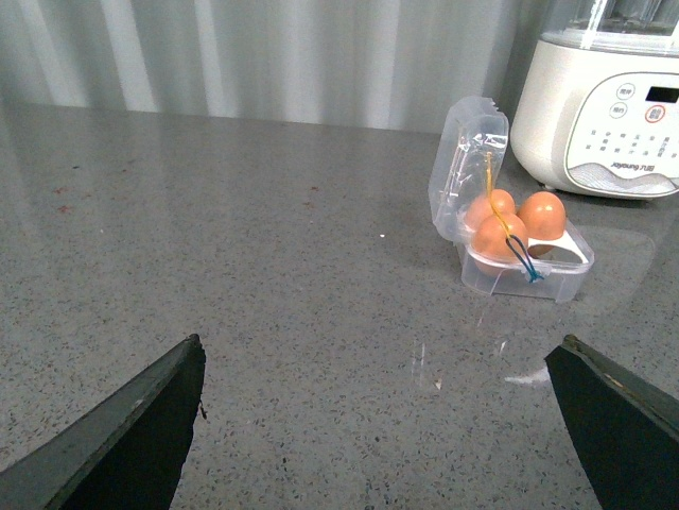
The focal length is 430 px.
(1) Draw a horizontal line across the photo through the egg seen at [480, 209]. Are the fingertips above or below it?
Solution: In the photo, the fingertips are below the egg seen at [480, 209].
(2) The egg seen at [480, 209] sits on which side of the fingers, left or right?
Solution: From the hand's current position, the egg seen at [480, 209] is to the right.
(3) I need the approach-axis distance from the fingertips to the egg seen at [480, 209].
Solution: The approach-axis offset between the TCP and the egg seen at [480, 209] is 9.3 inches.
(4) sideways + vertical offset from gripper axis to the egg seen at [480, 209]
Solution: To line the gripper up with the egg seen at [480, 209] in its own frame, it should move 4.1 inches right and 2.5 inches down.
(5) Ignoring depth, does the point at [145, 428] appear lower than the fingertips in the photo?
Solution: Yes.
